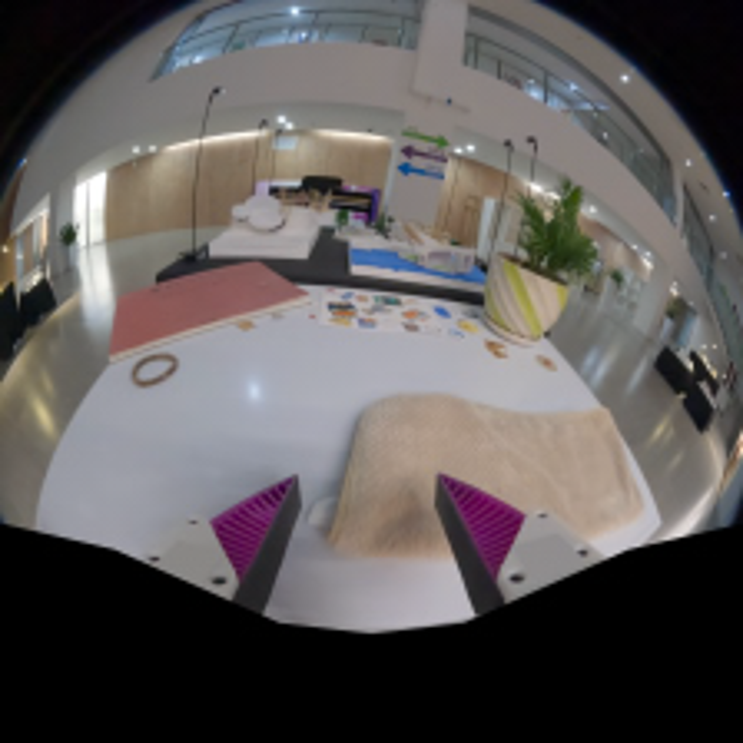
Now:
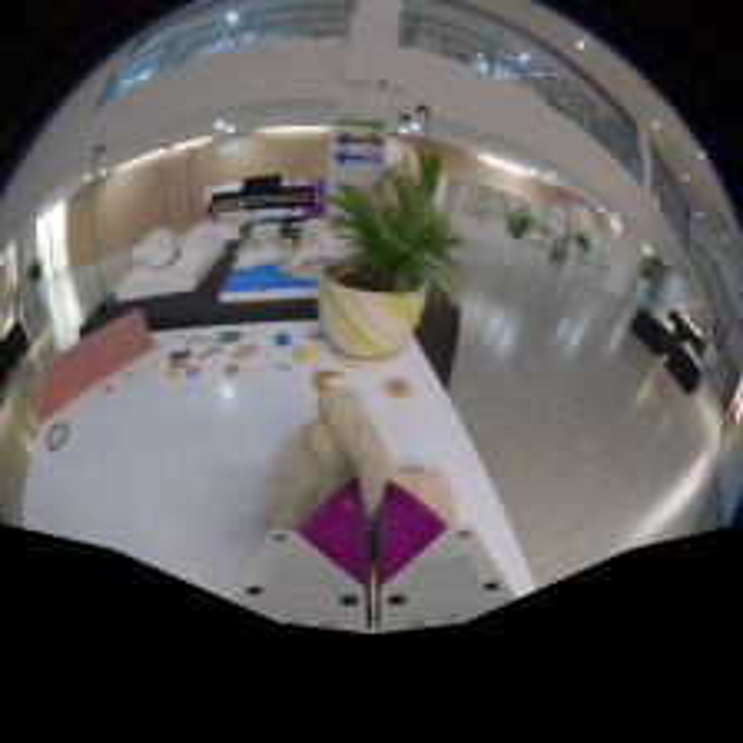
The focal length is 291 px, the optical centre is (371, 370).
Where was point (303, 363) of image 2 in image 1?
[472, 333]
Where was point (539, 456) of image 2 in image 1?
hidden
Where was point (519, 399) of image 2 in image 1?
hidden
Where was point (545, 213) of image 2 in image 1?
hidden
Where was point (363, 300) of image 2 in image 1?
[541, 285]
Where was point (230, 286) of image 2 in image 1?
[358, 261]
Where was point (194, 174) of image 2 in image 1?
[246, 165]
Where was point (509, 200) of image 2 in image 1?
hidden
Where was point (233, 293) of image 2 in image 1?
[364, 267]
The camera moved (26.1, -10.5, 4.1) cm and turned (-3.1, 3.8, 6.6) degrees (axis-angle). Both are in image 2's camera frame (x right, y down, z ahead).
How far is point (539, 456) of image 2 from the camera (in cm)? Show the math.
In image 1: hidden, so can't triangulate
Depth ~ 137.4 cm
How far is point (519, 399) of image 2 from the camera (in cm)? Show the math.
In image 1: hidden, so can't triangulate
Depth ~ 172.7 cm
